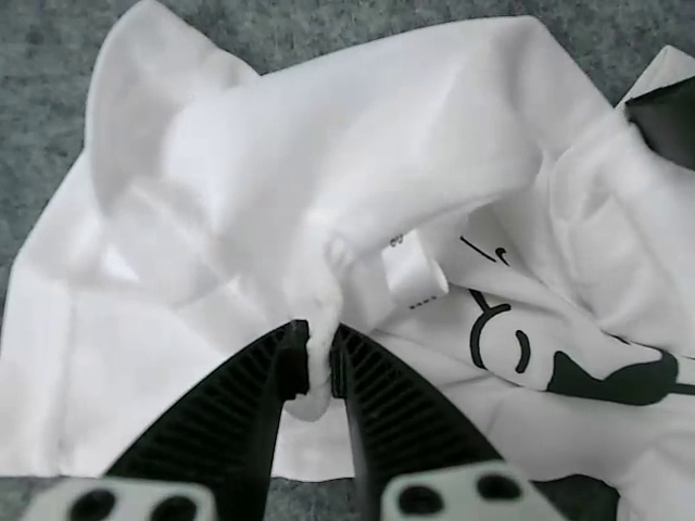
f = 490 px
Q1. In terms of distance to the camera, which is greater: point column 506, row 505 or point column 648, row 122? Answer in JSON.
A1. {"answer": "point column 648, row 122"}

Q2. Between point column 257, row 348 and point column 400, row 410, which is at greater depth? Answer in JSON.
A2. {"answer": "point column 257, row 348"}

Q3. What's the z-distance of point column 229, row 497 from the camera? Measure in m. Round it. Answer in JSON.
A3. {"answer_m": 0.08}

